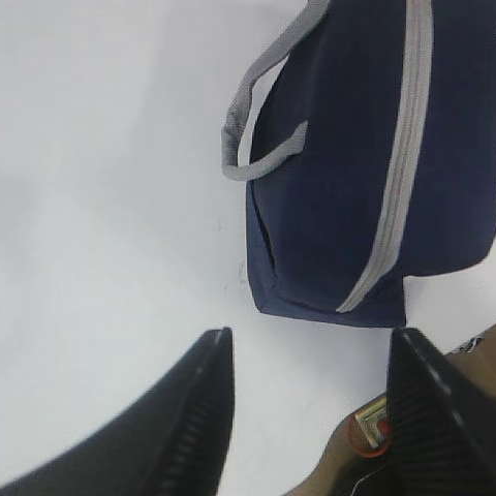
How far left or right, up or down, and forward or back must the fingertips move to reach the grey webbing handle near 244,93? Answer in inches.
left 1.9 in; up 1.4 in; forward 11.7 in

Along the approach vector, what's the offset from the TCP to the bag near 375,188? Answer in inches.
~6.6 in

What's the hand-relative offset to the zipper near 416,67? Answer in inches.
right 2.4 in; up 2.3 in; forward 7.9 in

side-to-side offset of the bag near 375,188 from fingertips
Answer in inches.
right 1.4 in

